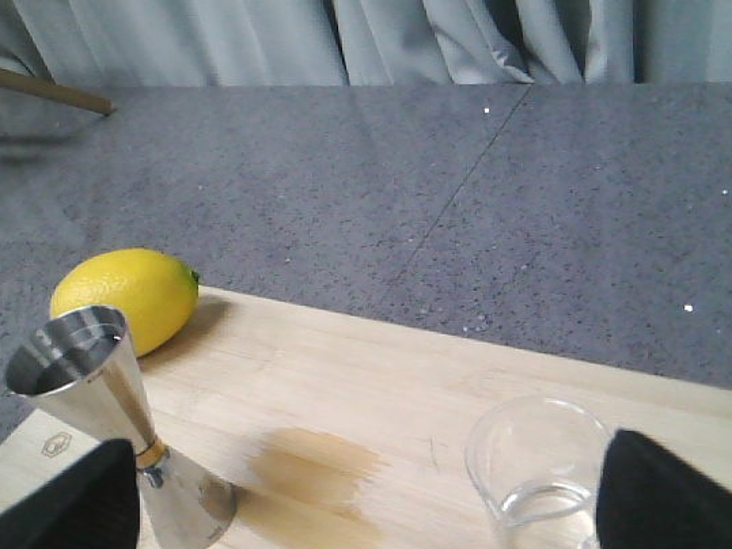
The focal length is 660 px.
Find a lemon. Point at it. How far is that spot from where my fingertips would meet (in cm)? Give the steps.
Where the fingertips would meet: at (381, 481), depth ≈ 11.7 cm
Lemon: at (144, 281), depth ≈ 38.5 cm
Forward = object depth - fingertip depth = 38.5 - 11.7 = 26.8 cm
Right of the fingertips ≈ -13.5 cm
Down from the fingertips ≈ -4.3 cm
Total distance = √(forward² + right² + down²) = √(26.8² + (-13.5)² + (-4.3)²) = 30.3 cm
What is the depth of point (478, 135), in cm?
55.8
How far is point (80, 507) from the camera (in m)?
0.090
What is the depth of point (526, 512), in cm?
24.8
